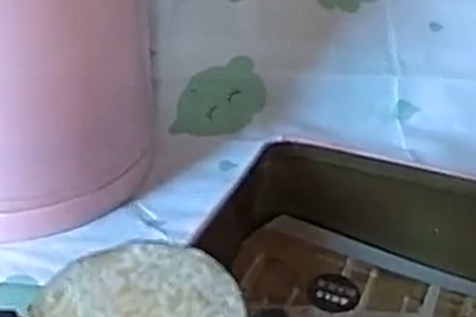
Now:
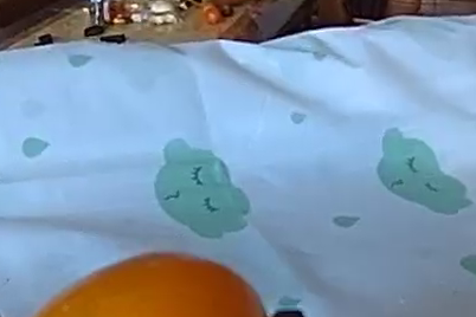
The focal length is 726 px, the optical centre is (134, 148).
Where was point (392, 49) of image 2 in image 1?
out of view
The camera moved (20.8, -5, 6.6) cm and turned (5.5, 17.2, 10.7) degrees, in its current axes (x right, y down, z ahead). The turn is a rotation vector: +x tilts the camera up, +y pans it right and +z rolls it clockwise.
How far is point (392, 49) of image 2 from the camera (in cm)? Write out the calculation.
Match in image 1: out of view, so can't triangulate
Depth by eye ≈ 41.3 cm
